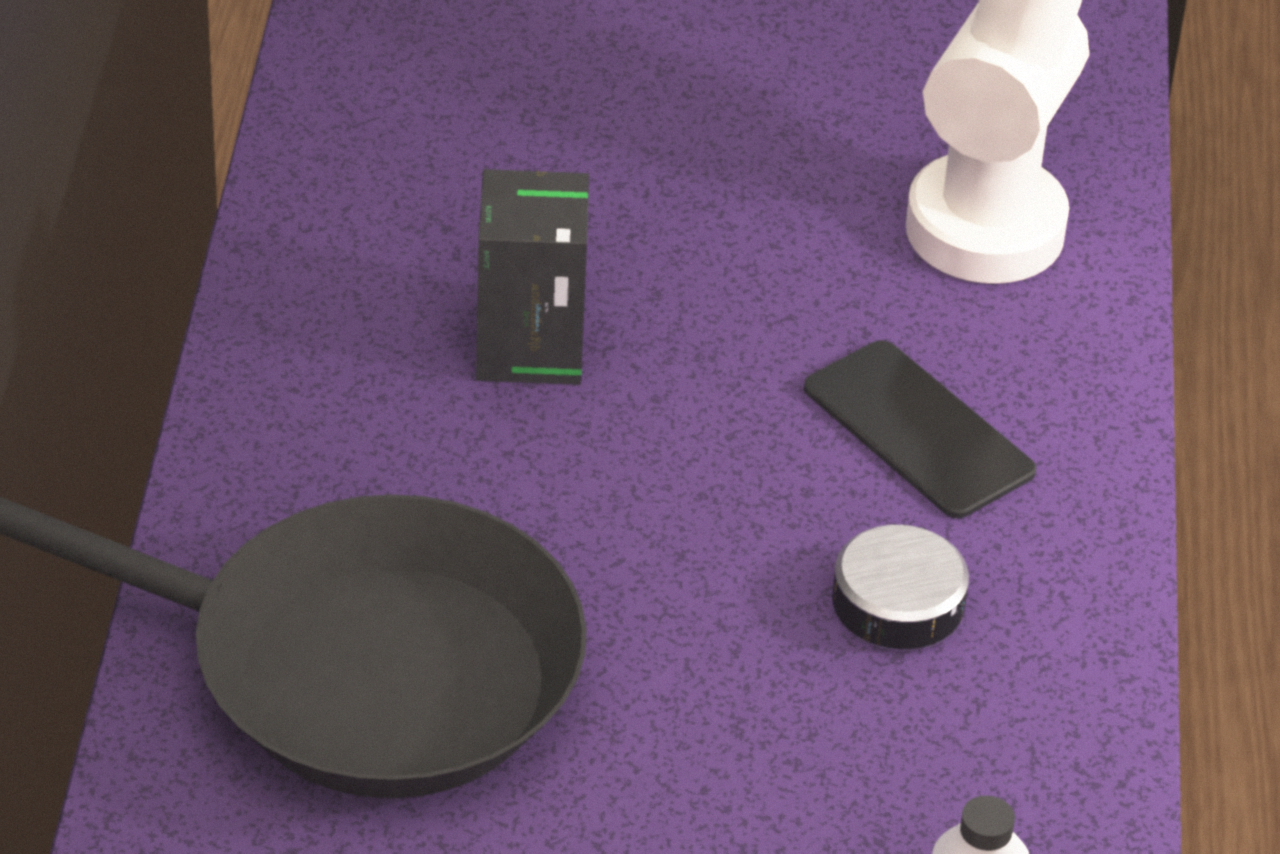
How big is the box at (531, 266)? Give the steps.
Physical size ≈ 14.5 cm
Endpoints: (527, 382), (535, 171)
Size in pixels = √((535 - 527)² + (382 - 171)²) = 211 px
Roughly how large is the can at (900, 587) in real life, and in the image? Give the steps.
Physical size ≈ 8.4 cm
Endpoints: (834, 579), (966, 595)
Size in pixels = √((966 - 834)² + (595 - 579)²) = 133 px
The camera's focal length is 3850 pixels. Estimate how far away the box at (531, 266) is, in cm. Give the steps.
Depth = focal length × physical size / size in pixels = 3850 × 14.5 / 211 = 264.6 cm
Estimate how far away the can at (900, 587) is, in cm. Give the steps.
Depth = focal length × physical size / size in pixels = 3850 × 8.4 / 133 = 243.2 cm
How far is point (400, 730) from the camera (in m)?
2.367
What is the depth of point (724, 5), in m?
2.913
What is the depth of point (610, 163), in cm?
277.3
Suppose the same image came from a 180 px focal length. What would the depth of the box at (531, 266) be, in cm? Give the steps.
Depth = focal length × physical size / size in pixels = 180 × 14.5 / 211 = 12.4 cm
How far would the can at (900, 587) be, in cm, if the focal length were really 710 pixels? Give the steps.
Depth = focal length × physical size / size in pixels = 710 × 8.4 / 133 = 44.8 cm
